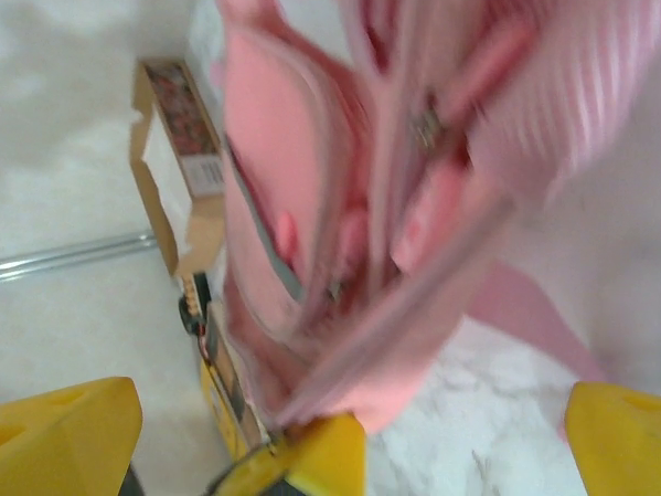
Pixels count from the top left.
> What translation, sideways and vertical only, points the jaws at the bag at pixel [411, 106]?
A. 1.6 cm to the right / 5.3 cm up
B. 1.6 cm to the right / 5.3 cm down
A. 1.6 cm to the right / 5.3 cm up
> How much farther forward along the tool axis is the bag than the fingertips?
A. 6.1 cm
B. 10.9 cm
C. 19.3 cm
A. 6.1 cm
